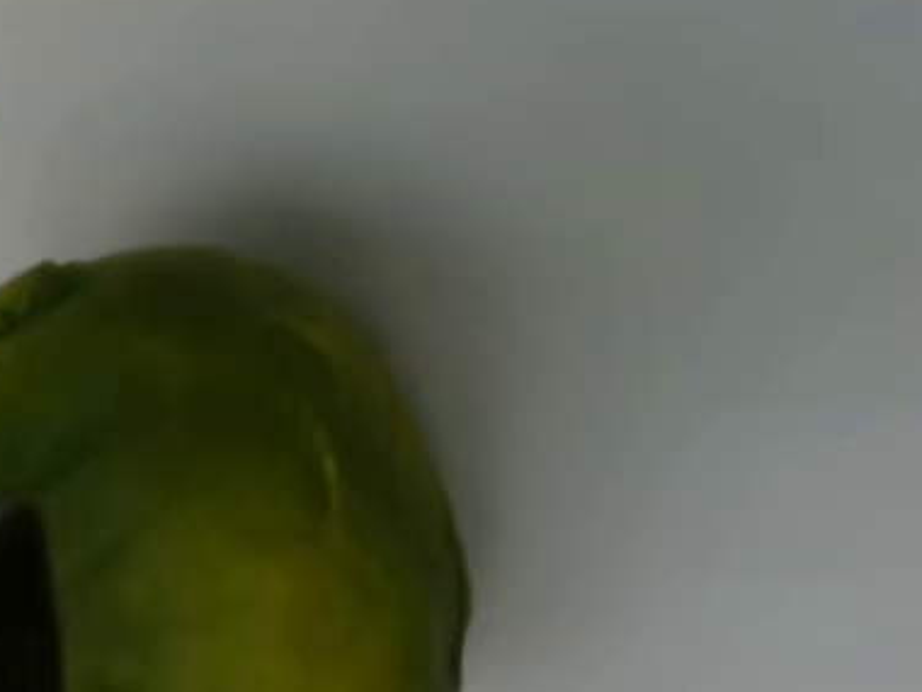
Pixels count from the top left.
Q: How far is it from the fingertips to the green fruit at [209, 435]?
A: 66 mm away.
